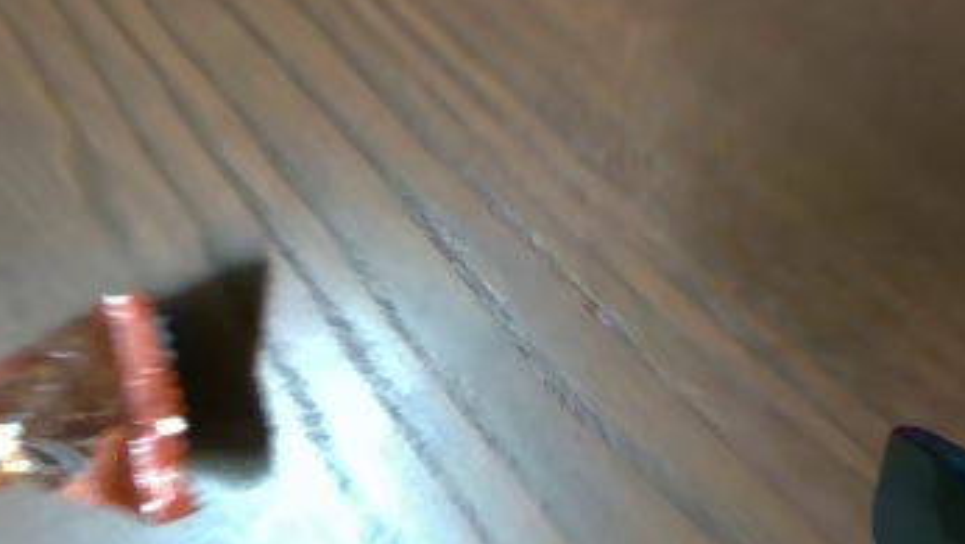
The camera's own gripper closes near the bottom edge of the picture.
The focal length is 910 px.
### How far away along the pointing direction is the red snack packet seen at (x=57, y=422) from the gripper fingertips?
roughly 86 mm

### Sideways distance, fingertips to the red snack packet seen at (x=57, y=422)?
left by 74 mm

